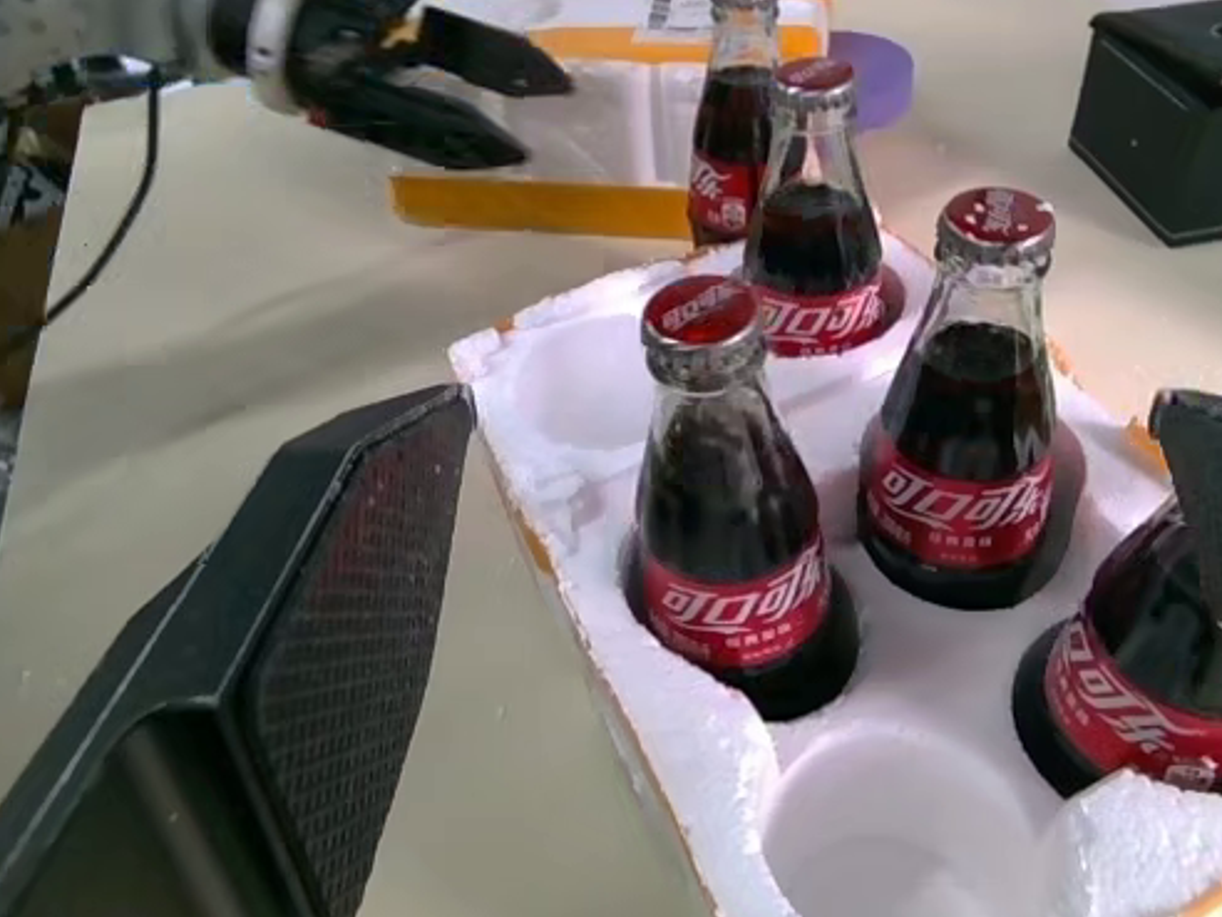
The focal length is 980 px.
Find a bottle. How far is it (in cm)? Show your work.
Pixel: (736, 590)
Opposite edges: (638, 530), (808, 476)
Apparent size = √((808 - 638)² + (530 - 476)²) = 178 px
True size ≈ 4.6 cm
Distance = focal length × true size / apparent size = 980 × 4.6 / 178 = 25.3 cm
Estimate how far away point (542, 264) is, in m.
0.570
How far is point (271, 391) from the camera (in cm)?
48.7
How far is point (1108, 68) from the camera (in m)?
0.553
